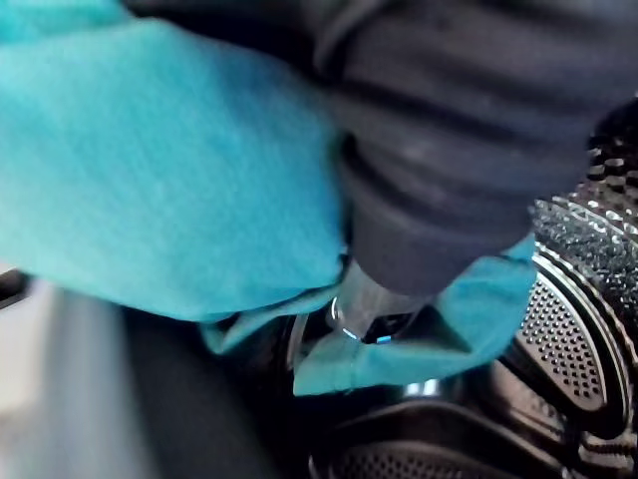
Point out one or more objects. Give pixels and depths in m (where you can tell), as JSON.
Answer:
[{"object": "teal folds", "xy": [151, 170]}, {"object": "perforated metal drum", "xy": [571, 329], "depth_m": 0.466}]

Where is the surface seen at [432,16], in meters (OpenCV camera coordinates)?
(0.035, -0.078, 0.101)

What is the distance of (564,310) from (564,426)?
205 millimetres

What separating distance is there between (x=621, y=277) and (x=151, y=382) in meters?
0.547

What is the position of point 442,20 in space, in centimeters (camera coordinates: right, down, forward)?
(3.9, -7.7, 10.1)

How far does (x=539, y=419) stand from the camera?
504mm

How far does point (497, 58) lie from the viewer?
0.101 m

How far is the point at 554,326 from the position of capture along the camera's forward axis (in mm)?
481

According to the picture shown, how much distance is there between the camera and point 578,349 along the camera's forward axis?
19.30 inches

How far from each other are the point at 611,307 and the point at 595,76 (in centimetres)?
46.0

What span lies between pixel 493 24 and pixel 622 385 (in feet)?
1.810

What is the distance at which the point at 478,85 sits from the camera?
107mm

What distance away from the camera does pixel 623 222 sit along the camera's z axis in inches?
14.43

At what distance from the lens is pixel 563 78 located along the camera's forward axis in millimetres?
103

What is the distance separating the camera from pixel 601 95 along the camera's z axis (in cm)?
11.0
